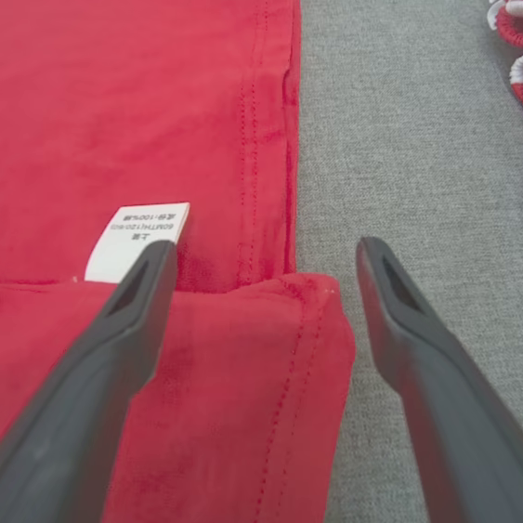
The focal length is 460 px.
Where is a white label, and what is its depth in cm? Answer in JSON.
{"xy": [142, 225], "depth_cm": 15.7}
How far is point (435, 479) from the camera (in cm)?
6.7
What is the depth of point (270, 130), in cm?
18.1
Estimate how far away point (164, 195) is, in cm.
17.2
